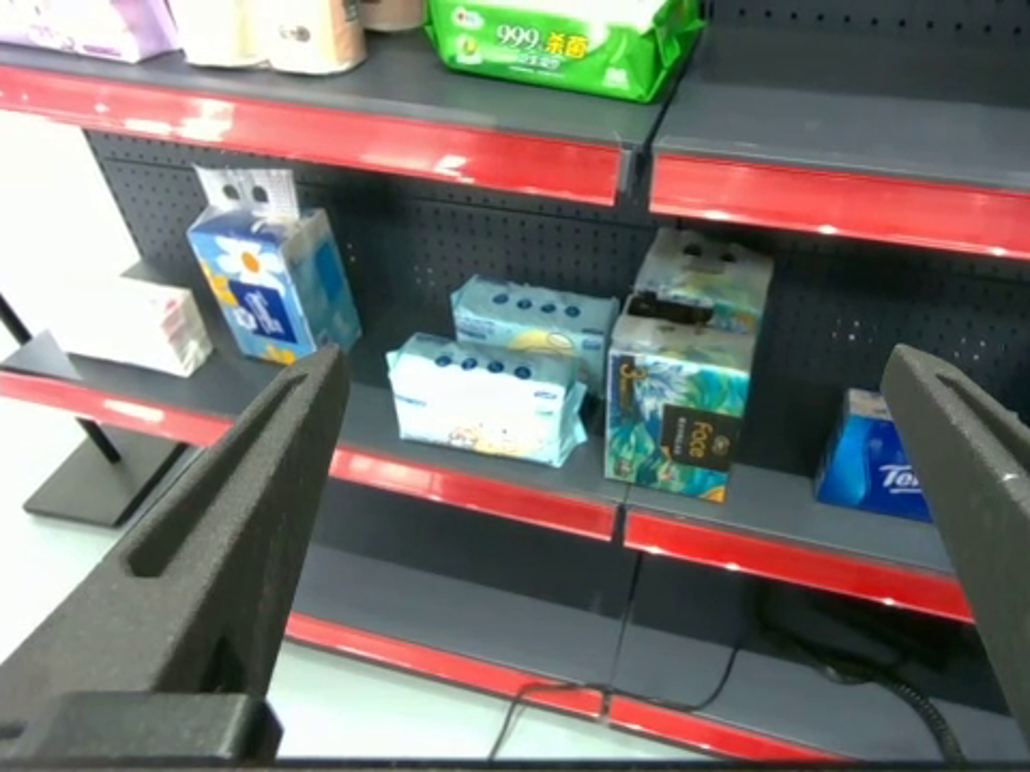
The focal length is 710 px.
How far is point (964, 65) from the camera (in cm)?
58.7
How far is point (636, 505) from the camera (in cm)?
73.6
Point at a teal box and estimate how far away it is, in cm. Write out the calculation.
Position in the image: (265, 256)
Opposite edges: (218, 297), (339, 261)
Size in the image = √((339 - 218)² + (297 - 261)²) = 126 px
Real size ≈ 14.7 cm
Distance = focal length × real size / size in the image = 710 × 14.7 / 126 = 82.8 cm
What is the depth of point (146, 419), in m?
0.850
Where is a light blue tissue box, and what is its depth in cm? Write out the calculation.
Position in the image: (486, 397)
Opposite edges: (391, 383), (577, 415)
Size in the image = √((577 - 391)² + (415 - 383)²) = 189 px
Real size ≈ 19.9 cm
Distance = focal length × real size / size in the image = 710 × 19.9 / 189 = 74.8 cm
